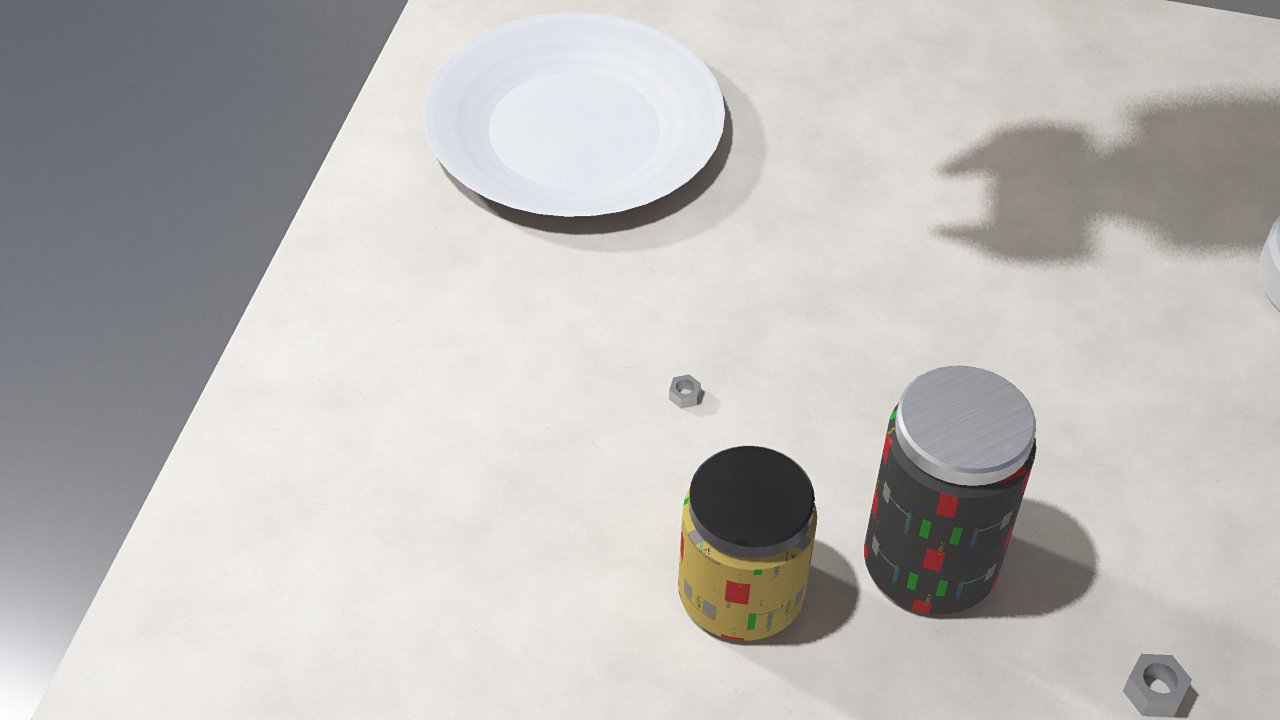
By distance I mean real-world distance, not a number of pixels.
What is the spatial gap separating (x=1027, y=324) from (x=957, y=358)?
6.1 centimetres

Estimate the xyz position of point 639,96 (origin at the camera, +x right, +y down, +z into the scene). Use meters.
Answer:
(0.000, -0.204, 1.410)

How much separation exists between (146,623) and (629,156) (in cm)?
50.1

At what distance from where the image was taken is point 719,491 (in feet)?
3.44

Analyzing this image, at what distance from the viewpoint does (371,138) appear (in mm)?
1379

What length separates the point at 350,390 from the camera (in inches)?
48.08

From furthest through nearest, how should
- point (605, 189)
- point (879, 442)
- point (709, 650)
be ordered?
point (605, 189) > point (879, 442) > point (709, 650)

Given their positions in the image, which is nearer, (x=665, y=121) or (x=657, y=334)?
(x=657, y=334)

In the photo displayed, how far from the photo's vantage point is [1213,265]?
1312 millimetres

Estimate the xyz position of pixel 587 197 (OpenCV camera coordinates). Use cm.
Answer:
(-3.8, -11.8, 133.0)

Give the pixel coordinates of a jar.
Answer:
(949, 488)

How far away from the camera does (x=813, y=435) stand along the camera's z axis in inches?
47.42

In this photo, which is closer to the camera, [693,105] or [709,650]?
[709,650]

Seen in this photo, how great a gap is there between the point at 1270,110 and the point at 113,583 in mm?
928

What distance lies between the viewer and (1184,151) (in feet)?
4.55

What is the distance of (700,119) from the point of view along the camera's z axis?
137.6 cm

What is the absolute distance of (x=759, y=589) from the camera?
1.05m

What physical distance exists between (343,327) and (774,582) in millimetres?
380
